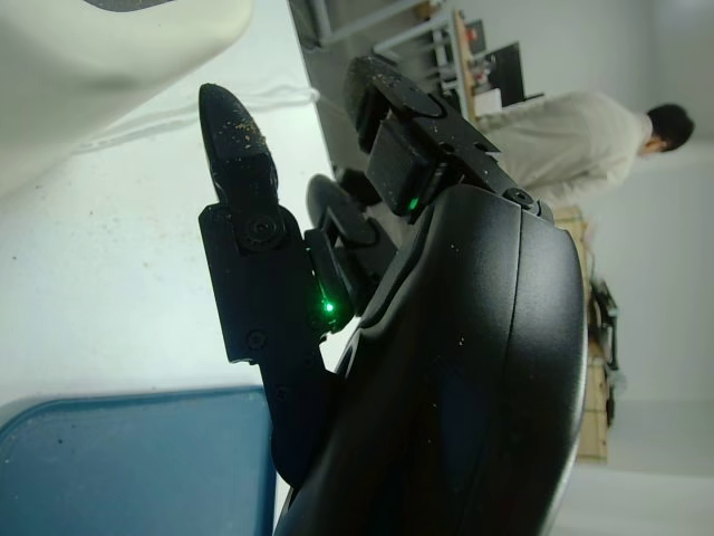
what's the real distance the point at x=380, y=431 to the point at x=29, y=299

0.8 feet.

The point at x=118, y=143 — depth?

0.8 feet.

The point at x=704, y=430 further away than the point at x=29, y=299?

Yes.

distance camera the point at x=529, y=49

9.7 feet.

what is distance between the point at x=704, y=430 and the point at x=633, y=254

5.0 feet.

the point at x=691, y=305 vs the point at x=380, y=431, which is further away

The point at x=691, y=305.

